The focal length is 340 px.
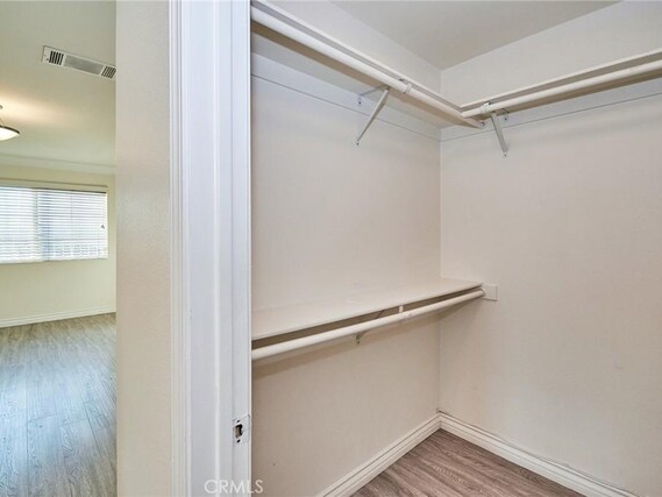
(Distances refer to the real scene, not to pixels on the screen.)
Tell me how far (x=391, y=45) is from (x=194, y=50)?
146cm

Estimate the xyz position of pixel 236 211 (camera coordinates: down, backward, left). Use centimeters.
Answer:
(-7, -68, 19)

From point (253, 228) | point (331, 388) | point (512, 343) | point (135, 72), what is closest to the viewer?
point (135, 72)

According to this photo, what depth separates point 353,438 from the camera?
1.69 m

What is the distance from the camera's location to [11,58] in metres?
2.12

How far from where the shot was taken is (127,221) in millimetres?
1131

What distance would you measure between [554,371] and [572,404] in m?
0.17

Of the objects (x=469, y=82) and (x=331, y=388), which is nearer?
(x=331, y=388)

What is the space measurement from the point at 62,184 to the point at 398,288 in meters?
5.58

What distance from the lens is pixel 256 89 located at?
1285 millimetres

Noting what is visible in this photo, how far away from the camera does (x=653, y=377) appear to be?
4.93ft

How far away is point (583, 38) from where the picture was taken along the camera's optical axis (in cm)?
162

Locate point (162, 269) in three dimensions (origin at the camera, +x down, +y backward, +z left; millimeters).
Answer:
(49, -782, 391)

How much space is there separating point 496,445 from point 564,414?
44 cm

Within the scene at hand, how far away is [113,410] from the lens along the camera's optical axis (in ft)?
8.27

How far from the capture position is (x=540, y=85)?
1462 millimetres

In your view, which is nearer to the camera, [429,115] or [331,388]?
[331,388]

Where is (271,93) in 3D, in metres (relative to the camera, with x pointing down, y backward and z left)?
(-0.61, -1.34, 0.24)

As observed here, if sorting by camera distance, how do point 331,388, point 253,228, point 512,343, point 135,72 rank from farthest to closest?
point 512,343 → point 331,388 → point 253,228 → point 135,72

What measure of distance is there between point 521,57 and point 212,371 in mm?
2130

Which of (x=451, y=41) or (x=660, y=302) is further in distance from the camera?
(x=451, y=41)

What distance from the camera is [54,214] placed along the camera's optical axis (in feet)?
16.5

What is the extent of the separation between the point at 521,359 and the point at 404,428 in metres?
0.78
